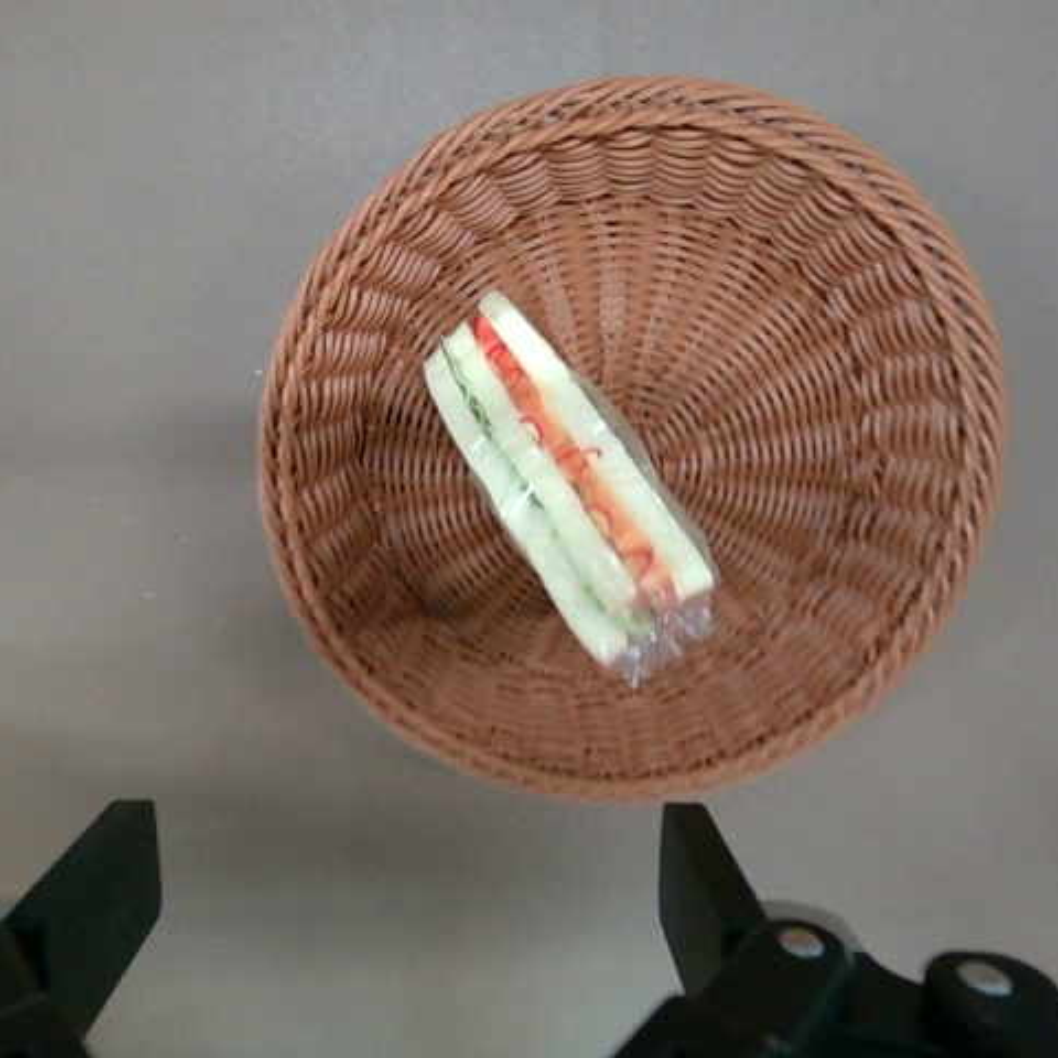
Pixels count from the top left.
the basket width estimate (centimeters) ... 28.5
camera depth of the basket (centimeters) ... 35.6
